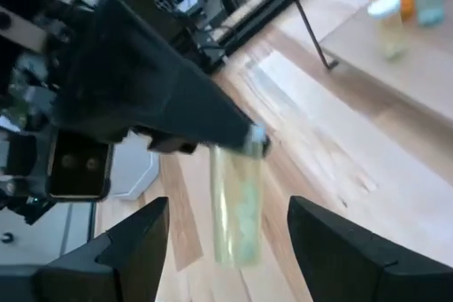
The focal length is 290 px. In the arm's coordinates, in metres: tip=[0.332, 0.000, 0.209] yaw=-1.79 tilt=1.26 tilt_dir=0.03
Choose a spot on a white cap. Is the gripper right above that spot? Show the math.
White cap: pixel (381, 12)
Where the gripper would land: below the image
Offset right in the image ≈ 0.130 m
Offset up in the image ≈ 0.234 m
Image right, in the arm's axes = (cos(yaw), sin(yaw)) = (cos(-1.79), sin(-1.79)) = (-0.217, -0.976)
Image up, in the arm's axes = (-sin(yaw), cos(yaw)) = (0.976, -0.217)
Move = offset right × image right + offset up × image up = 0.130 × (-0.217, -0.976) + 0.234 × (0.976, -0.217) = (0.200, -0.178) m
New position = tip + move = (0.332, 0.000) + (0.200, -0.178) = (0.532, -0.178) m
Distance to move = √(0.200² + (-0.178)²) = 0.268 m
Lined up (within 0.02 m)? 0.268 ≥ 0.02, so no
